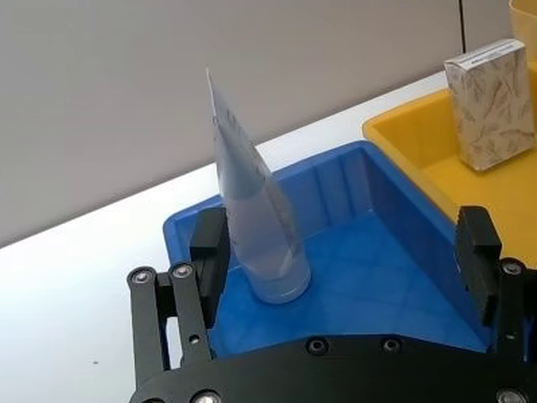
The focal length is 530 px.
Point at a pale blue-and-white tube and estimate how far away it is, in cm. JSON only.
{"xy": [256, 221], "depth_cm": 35.4}
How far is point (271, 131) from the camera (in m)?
0.63
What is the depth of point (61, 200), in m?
0.57
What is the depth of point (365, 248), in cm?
43.4
